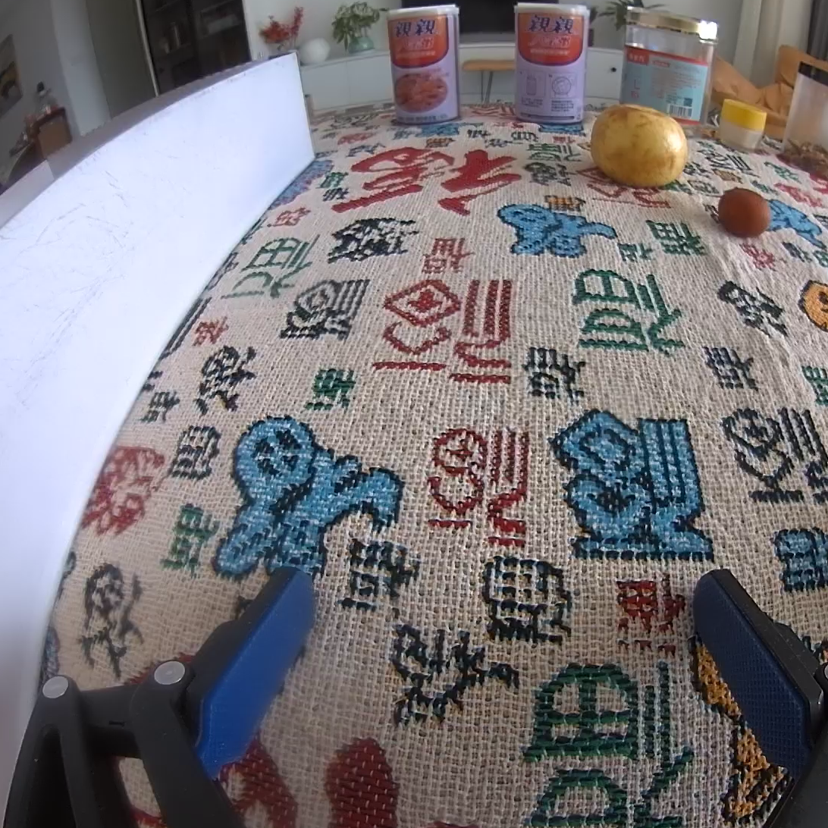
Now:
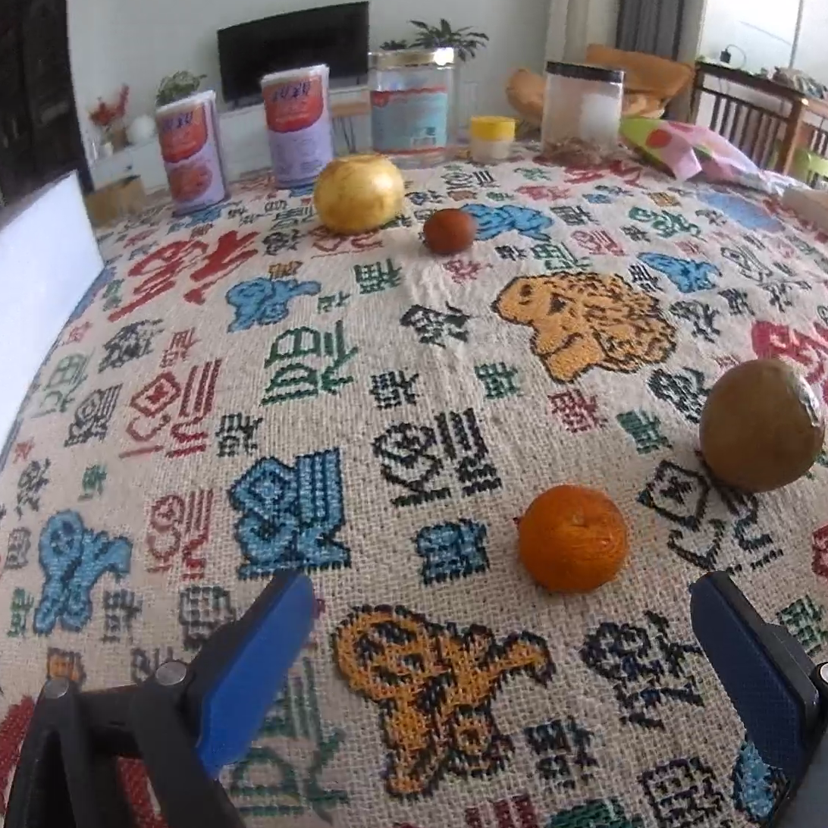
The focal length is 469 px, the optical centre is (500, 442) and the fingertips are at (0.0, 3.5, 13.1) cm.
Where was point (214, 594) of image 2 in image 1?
[540, 571]
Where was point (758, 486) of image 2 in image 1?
out of view
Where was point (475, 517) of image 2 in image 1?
[827, 528]
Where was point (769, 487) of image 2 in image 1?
out of view
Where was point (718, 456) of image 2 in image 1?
out of view
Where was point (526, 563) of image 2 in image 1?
out of view
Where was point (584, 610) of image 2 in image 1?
out of view
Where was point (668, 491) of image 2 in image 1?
out of view
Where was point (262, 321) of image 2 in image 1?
[555, 251]
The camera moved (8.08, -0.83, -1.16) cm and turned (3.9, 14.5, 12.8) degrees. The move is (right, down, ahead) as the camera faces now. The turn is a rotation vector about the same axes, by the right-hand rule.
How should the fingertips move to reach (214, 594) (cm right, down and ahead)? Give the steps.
Same point in image 1: (540, 571)
Lens distortion: too large to triangulate
Depth by eye ≈ 12.4 cm
Right of the camera ≈ -9.1 cm
Down from the camera ≈ 4.9 cm
From the fingertips = (right, down, depth) − fingertips = (-9.1, 4.9, 12.4) − (0.0, 3.5, 13.1) = (-9.1, 1.4, -0.7) cm
Between the fingers? no
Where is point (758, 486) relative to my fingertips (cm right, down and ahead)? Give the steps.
Same point in image 1: out of view, so can't triangulate
Depth by eye ≈ 14.4 cm
Right of the camera ≈ 8.9 cm
Down from the camera ≈ 1.5 cm
From the fingertips = (right, down, depth) − fingertips = (8.9, 1.5, 14.4) − (0.0, 3.5, 13.1) = (8.9, -2.0, 1.3) cm
Between the fingers? no
